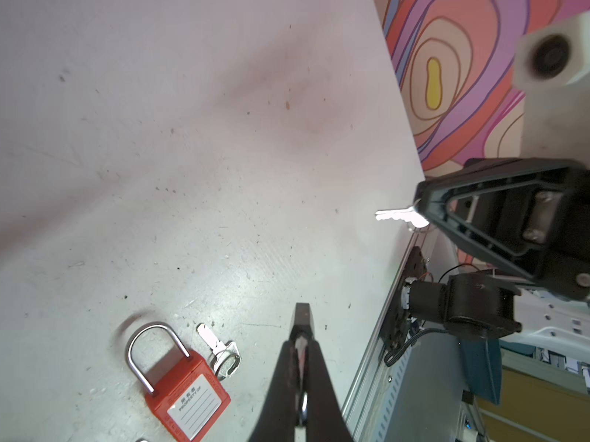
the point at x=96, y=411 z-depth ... 15 centimetres
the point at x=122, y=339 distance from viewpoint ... 16 centimetres
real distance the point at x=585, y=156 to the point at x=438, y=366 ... 56 centimetres
